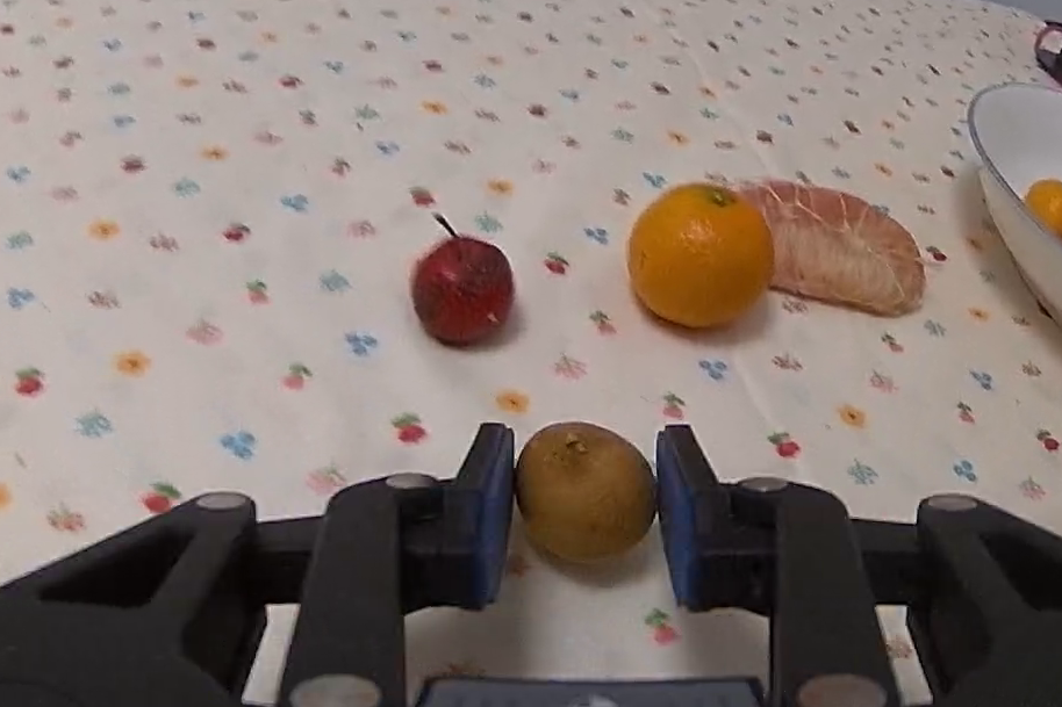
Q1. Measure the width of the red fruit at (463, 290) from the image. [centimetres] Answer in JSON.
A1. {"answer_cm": 2.5}

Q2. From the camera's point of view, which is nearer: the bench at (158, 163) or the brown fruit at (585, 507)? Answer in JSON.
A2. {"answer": "brown fruit"}

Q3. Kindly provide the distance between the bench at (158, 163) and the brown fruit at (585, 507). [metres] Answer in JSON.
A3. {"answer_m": 0.176}

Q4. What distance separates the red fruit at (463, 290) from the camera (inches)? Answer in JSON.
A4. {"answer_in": 7.9}

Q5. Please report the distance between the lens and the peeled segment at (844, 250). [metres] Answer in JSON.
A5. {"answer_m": 0.253}

